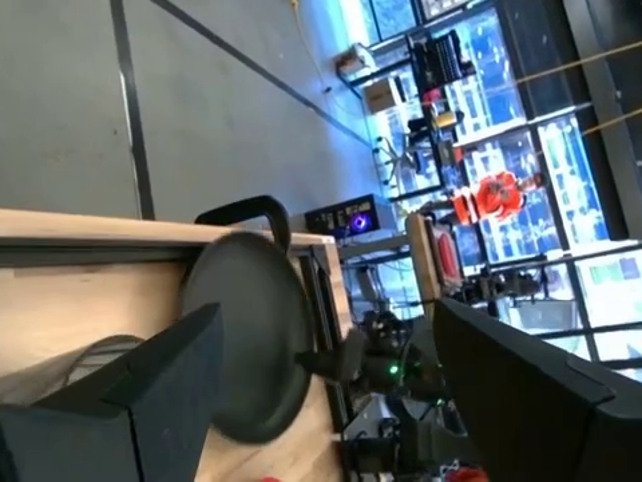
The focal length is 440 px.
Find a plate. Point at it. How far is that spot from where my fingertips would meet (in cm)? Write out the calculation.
Where the fingertips would meet: pixel (329, 321), depth ≈ 11.0 cm
Plate: pixel (252, 328), depth ≈ 59.1 cm
Ahead = object depth - fingertip depth = 59.1 - 11.0 = 48.1 cm
Right of the fingertips ≈ -6.0 cm
Down from the fingertips ≈ 9.4 cm
Distance = sqrt(ahead^2 + right^2 + down^2) = sqrt(48.1^2 + (-6.0)^2 + 9.4^2) = 49.4 cm
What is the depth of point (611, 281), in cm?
417.4
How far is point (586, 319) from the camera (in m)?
4.260
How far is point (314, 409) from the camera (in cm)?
69.7
